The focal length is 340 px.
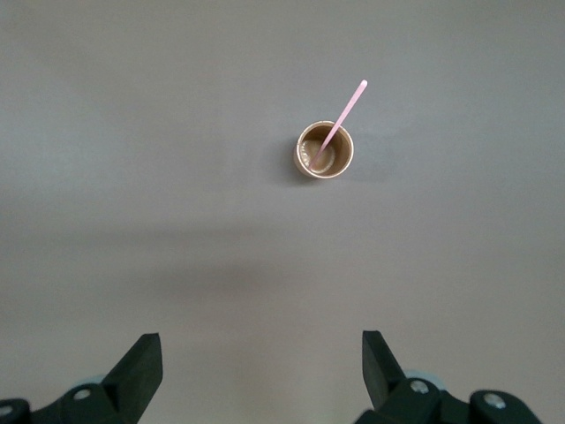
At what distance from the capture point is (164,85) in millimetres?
596

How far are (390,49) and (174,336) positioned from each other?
25.87 inches

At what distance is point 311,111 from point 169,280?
15.87 inches

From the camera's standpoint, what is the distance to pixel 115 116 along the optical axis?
60.1cm

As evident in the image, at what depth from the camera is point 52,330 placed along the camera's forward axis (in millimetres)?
648

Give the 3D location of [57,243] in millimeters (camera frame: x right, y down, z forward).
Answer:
(-421, 56, 628)

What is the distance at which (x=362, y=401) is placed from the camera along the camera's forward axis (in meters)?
0.670

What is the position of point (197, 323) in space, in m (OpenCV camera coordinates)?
(-0.166, 0.210, 0.649)

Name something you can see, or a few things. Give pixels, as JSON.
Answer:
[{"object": "holder", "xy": [328, 150]}]

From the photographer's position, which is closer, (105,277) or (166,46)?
(166,46)

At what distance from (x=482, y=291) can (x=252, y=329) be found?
441mm

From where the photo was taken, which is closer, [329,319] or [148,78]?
[148,78]

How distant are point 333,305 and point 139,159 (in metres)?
0.446

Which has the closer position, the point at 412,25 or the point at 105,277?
the point at 412,25

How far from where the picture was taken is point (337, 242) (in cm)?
63.1

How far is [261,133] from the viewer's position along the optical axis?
0.607 m

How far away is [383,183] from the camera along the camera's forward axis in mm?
618

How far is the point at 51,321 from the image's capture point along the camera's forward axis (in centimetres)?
64.6
